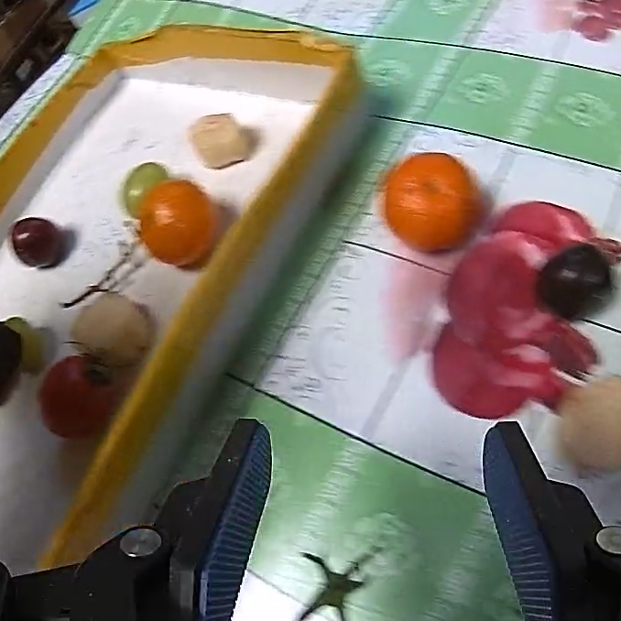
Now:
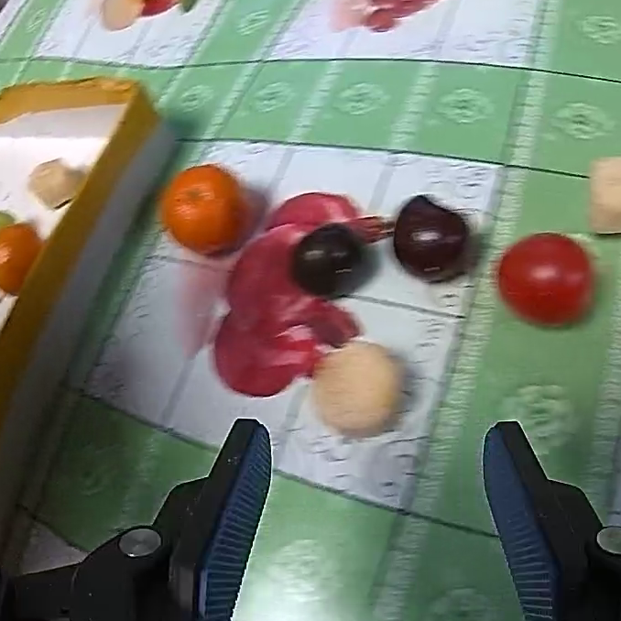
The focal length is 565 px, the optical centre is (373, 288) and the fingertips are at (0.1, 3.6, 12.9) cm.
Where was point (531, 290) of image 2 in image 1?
out of view
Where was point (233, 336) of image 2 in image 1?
[454, 347]
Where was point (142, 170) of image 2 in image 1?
[338, 144]
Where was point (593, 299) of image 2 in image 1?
out of view
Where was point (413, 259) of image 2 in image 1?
out of view
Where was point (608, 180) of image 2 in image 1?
out of view
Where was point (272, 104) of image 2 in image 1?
[484, 96]
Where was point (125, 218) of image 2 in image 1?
[314, 194]
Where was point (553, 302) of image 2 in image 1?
out of view
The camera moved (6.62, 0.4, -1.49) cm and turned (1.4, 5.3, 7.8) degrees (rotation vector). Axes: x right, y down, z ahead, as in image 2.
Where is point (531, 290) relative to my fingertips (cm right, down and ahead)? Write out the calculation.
In image 1: out of view, so can't triangulate
Depth ≈ 16.7 cm
Right of the camera = (x − centre x) × depth / focal length = (531 − 373) × 16.7 / 565 = 4.7 cm
Down from the camera = (y − centre y) × depth / focal length = (290 − 288) × 16.7 / 565 = 0.1 cm
From the fingertips = (right, down, depth) − fingertips = (4.7, 0.1, 16.7) − (0.1, 3.6, 12.9) = (4.6, -3.5, 3.8) cm
Between the fingers? no
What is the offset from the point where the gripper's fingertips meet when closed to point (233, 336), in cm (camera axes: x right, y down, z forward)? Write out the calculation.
In image 1: (454, 347)
Lens distortion: small
Without the rotation = (454, 347) rotated by (-1.4, -5.3, -7.8) degrees = (410, 352)
Disparity in x = 410 − 233 = 177 px
Pixels from centre = 410 − 373 = 37 px
Depth = (focal length × move right − pixels from centre × move ahead) / disparity = (565 × 6.62 − 37 × (-1.49)) / 177 = (3740.3 − (-55.13)) / 177 = 3795.43 / 177 = 21.4 cm
Right of the camera ≈ -5.5 cm
Down from the camera ≈ 1.9 cm
From the fingertips = (right, down, depth) − fingertips = (-5.5, 1.9, 21.4) − (0.1, 3.6, 12.9) = (-5.6, -1.7, 8.5) cm
Between the fingers? no
